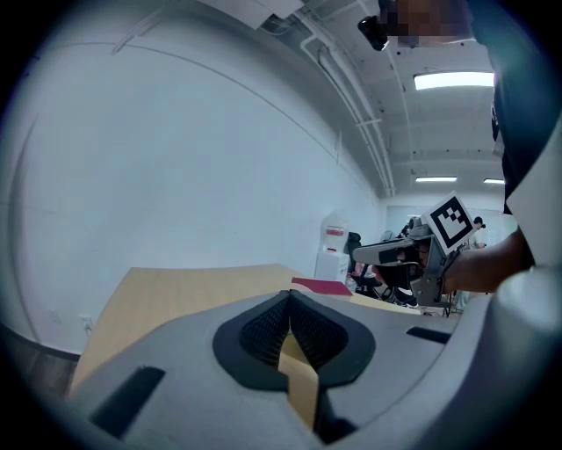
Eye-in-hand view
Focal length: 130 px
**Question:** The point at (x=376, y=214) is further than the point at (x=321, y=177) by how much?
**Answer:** 228.1 cm, approximately.

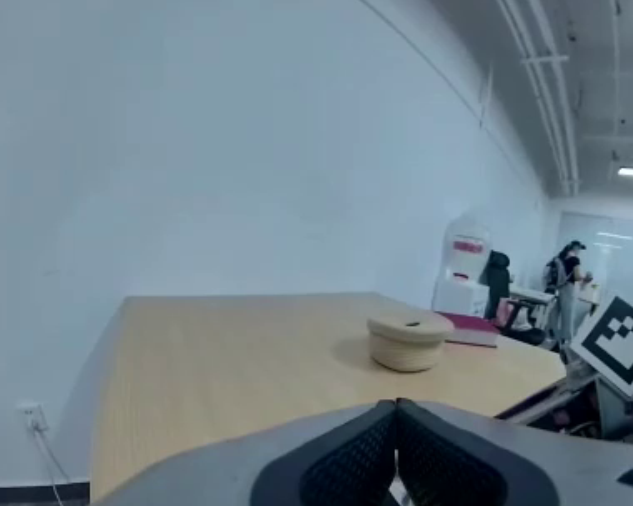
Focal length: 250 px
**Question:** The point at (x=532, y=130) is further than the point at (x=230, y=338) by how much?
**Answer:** 194.4 cm, approximately.

